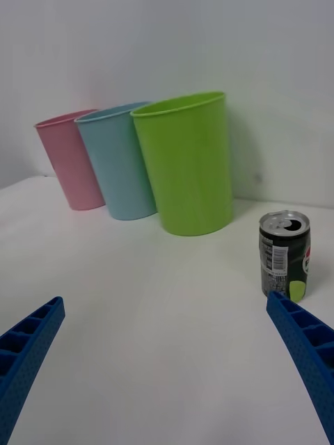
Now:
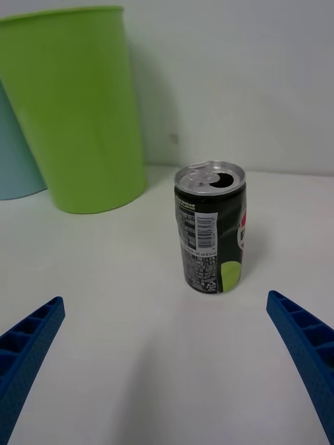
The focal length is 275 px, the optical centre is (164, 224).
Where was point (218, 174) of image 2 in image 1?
[291, 221]
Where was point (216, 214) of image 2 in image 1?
[287, 248]
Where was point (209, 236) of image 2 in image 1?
[282, 261]
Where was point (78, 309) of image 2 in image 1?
[186, 302]
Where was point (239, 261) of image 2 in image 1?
[304, 282]
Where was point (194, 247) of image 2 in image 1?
[270, 268]
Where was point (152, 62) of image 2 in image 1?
[245, 122]
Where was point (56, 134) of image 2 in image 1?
[174, 180]
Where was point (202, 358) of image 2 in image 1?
[271, 343]
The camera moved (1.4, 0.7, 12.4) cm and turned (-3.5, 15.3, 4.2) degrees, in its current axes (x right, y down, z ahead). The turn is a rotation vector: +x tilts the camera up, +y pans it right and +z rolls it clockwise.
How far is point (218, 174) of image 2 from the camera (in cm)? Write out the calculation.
Match in image 1: (291, 221)
Lens distortion: small
Corrected for the turn = (291, 221) rotated by (3.5, -15.3, -4.2) degrees = (209, 199)
Disparity in y = 199 - 174 = 25 px
Pixels from centre = 199 - 224 = -25 px
Depth = (focal length × move down - pixels from centre × move ahead) / disparity = (275 × 0.7 - (-25) × 12.4) / 25 = (192.5 - (-310)) / 25 = 502.5 / 25 = 20.1 cm
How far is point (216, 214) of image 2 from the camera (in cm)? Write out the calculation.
Match in image 1: (287, 248)
Lens distortion: small
Corrected for the turn = (287, 248) rotated by (3.5, -15.3, -4.2) degrees = (207, 224)
Disparity in y = 224 - 214 = 10 px
Pixels from centre = 224 - 224 = 0 px
Depth = (focal length × move down - pixels from centre × move ahead) / disparity = (275 × 0.7 - 0 × 12.4) / 10 = (192.5 - 0) / 10 = 192.5 / 10 = 19.2 cm
